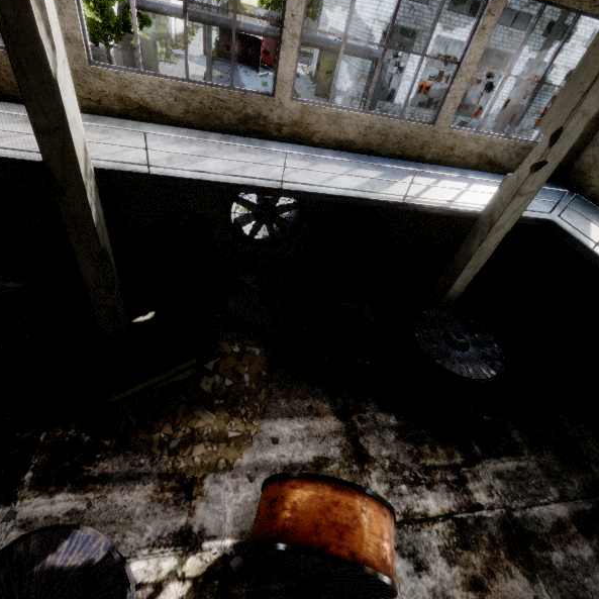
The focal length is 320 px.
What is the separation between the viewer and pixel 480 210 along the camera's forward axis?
7.11 meters

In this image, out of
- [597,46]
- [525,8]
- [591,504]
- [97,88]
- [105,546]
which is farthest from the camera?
[525,8]

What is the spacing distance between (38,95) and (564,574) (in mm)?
11341

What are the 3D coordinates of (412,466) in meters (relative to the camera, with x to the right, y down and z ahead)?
(2.37, 3.50, 6.95)

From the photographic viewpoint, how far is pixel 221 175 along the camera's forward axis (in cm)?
593

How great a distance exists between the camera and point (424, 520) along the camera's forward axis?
6.25 m

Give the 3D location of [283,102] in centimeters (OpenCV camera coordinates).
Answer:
(-37, -447, 721)

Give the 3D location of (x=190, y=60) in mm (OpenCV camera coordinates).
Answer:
(-11862, -25974, 34154)

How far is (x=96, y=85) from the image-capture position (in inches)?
254

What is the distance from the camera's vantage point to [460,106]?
33012 millimetres

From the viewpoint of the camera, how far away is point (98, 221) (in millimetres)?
5515

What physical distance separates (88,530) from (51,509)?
4.52 ft

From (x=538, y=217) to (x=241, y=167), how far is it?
6.77 m

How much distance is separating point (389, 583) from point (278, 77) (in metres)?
8.82

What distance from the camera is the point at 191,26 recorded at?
5297 cm

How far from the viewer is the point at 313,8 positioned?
2860 inches

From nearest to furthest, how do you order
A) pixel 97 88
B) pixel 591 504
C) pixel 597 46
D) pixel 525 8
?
1. pixel 597 46
2. pixel 97 88
3. pixel 591 504
4. pixel 525 8

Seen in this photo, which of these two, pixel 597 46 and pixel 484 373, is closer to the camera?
pixel 597 46

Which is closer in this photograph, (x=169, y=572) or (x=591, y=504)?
(x=169, y=572)

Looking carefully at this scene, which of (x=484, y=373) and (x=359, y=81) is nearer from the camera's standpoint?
(x=484, y=373)

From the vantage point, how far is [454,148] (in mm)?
8620

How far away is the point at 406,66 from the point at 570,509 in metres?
31.0

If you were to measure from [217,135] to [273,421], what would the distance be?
21.5ft
